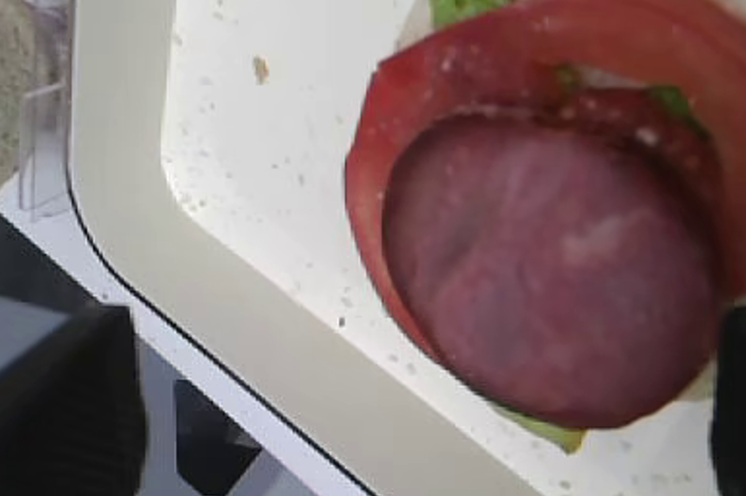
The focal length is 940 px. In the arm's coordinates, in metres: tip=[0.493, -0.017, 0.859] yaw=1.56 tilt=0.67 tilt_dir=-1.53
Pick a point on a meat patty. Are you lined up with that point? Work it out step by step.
Meat patty: pixel (551, 258)
Going straight down, the gripper lands at: (586, 250)
Offset right in the image ≈ -0.006 m
Offset up in the image ≈ -0.003 m
Image right, in the arm's axes = (cos(yaw), sin(yaw)) = (cos(1.56), sin(1.56)) = (0.011, 1.000)
Image up, in the arm's axes = (-sin(yaw), cos(yaw)) = (-1.000, 0.011)
Move = offset right · image right + offset up · image up = -0.006 · (0.011, 1.000) + (-0.003) · (-1.000, 0.011) = (0.003, -0.006) m
New position = tip + move = (0.493, -0.017) + (0.003, -0.006) = (0.496, -0.023) m
Distance to move = √(0.003² + (-0.006)²) = 0.007 m
Lined up (within 0.02 m)? 0.007 < 0.02, so yes
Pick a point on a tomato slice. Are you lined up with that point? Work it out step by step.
Tomato slice: pixel (632, 30)
Going straight down, the gripper lands at: (586, 250)
Offset right in the image ≈ -0.001 m
Offset up in the image ≈ 0.033 m
Image right, in the arm's axes = (cos(yaw), sin(yaw)) = (cos(1.56), sin(1.56)) = (0.011, 1.000)
Image up, in the arm's axes = (-sin(yaw), cos(yaw)) = (-1.000, 0.011)
Move = offset right · image right + offset up · image up = -0.001 · (0.011, 1.000) + 0.033 · (-1.000, 0.011) = (-0.033, -0.001) m
New position = tip + move = (0.493, -0.017) + (-0.033, -0.001) = (0.460, -0.018) m
Distance to move = √((-0.033)² + (-0.001)²) = 0.033 m
Lined up (within 0.02 m)? 0.033 ≥ 0.02, so no
